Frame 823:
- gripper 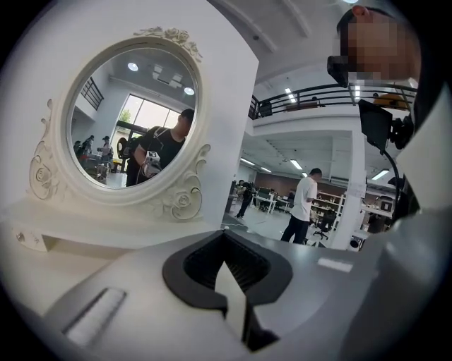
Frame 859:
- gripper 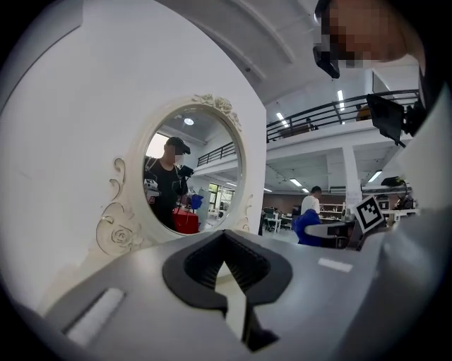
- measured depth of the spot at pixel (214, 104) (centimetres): 44
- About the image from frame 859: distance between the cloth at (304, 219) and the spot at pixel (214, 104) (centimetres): 56
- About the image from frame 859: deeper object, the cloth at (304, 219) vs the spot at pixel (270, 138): spot at pixel (270, 138)
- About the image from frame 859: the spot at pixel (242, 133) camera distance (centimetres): 57
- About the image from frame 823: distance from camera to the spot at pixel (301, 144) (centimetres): 256
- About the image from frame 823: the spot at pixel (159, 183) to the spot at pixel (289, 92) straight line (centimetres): 355
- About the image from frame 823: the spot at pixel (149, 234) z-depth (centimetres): 27
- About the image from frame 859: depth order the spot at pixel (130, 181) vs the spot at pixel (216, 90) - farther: spot at pixel (216, 90)
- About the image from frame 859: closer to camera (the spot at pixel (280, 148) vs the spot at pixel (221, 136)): spot at pixel (221, 136)
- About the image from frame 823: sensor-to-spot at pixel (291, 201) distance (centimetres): 461
